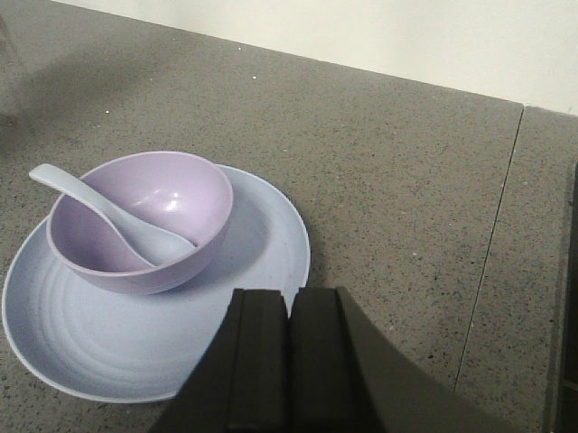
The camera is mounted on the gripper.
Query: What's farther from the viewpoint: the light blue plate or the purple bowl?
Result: purple bowl
